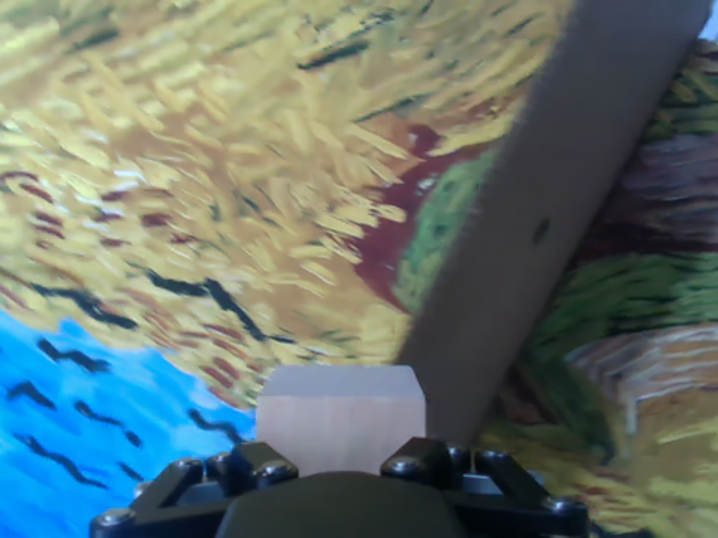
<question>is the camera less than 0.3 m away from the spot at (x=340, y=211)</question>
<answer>Nope</answer>
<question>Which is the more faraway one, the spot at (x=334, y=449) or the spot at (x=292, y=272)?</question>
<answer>spot at (x=292, y=272)</answer>
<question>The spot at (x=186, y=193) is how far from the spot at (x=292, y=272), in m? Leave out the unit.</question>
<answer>0.112</answer>
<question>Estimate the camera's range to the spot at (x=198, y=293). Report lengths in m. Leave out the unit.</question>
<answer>0.579</answer>
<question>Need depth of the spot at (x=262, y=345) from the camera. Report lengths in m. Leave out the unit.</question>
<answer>0.583</answer>
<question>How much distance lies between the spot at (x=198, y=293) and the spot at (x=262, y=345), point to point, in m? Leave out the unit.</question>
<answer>0.071</answer>
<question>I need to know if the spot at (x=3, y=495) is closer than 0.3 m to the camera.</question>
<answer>Nope</answer>
